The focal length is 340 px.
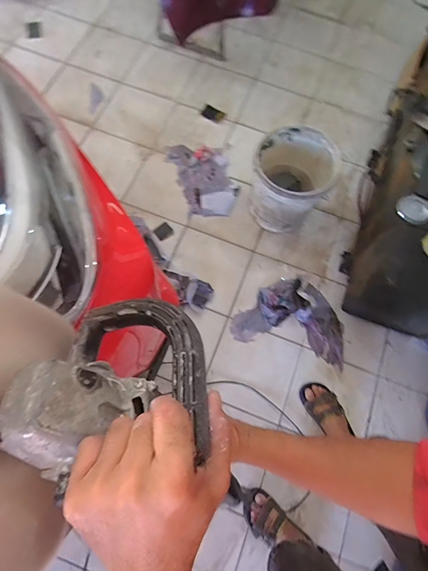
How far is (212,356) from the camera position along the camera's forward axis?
4.119ft

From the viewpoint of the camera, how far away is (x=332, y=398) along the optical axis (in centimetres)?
117.6

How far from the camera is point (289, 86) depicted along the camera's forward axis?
69.55 inches

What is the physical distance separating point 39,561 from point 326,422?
1.058m

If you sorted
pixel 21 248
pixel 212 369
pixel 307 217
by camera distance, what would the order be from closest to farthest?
pixel 21 248 < pixel 212 369 < pixel 307 217

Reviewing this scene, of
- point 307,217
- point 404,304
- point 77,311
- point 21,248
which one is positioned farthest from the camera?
point 307,217

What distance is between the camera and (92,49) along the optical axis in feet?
5.522

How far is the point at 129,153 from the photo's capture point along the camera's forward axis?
1509 millimetres

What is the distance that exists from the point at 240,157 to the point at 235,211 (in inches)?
10.04

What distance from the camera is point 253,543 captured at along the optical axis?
3.544 feet

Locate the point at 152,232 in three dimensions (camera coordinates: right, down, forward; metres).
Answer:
(-0.253, -0.217, 1.383)

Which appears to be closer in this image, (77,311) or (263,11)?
(77,311)

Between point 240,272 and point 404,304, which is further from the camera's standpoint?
point 240,272

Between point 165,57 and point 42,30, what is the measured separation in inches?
25.45

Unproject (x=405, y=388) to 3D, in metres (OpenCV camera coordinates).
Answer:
(0.698, 0.377, 1.232)

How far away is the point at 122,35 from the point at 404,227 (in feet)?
5.641

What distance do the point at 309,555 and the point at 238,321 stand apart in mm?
750

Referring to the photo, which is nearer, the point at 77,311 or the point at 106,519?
the point at 106,519

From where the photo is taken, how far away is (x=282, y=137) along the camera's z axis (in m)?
1.262

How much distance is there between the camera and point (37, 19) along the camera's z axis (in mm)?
1816

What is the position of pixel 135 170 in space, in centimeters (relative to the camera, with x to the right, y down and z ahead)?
(-34.7, -50.6, 149.6)

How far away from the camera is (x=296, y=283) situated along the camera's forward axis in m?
1.314

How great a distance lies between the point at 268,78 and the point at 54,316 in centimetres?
189.0
